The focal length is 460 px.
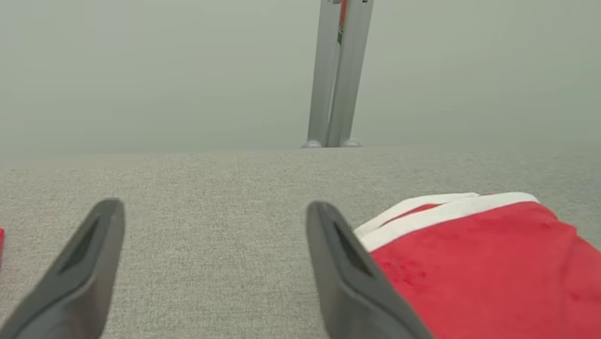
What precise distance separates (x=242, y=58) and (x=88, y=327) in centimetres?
67.6

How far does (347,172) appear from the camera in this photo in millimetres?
437

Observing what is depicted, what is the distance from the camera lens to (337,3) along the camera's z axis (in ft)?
2.333

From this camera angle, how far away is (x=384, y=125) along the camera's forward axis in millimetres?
824

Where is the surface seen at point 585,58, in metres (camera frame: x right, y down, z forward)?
(0.448, -0.175, 0.835)

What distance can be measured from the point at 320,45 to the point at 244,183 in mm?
399

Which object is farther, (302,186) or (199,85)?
(199,85)

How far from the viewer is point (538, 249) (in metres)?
0.270

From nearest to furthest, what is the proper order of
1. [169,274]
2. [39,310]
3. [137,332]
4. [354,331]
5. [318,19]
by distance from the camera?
[39,310]
[354,331]
[137,332]
[169,274]
[318,19]

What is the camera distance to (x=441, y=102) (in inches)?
32.42

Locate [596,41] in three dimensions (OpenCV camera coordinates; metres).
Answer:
(0.458, -0.200, 0.825)

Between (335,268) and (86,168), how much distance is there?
15.07 inches

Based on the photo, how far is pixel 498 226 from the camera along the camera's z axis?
0.278 metres

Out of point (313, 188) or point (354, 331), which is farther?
point (313, 188)

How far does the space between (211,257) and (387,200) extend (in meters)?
0.161

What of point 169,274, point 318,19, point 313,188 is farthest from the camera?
point 318,19

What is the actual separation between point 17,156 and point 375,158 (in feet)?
1.988

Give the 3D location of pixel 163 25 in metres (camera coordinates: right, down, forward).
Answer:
(-0.204, -0.218, 0.668)

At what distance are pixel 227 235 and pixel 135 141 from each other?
19.02 inches

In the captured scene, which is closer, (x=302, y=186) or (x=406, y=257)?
(x=406, y=257)

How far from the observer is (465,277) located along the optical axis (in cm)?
24.2

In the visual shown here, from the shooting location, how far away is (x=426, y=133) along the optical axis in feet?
2.777

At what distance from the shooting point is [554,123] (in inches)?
34.84
